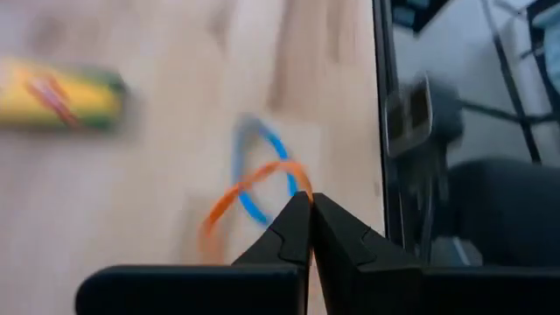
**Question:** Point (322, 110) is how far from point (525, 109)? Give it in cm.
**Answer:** Approximately 222.5 cm

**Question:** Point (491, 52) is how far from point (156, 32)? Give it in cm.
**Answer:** Approximately 247.2 cm

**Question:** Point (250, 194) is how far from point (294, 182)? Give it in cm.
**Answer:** Approximately 3.1 cm

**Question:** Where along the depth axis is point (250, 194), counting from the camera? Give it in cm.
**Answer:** Approximately 18.1 cm

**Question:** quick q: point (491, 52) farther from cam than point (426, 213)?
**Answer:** Yes

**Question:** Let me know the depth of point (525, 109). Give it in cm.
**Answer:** Approximately 180.6 cm

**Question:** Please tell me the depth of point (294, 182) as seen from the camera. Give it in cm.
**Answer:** Approximately 19.2 cm

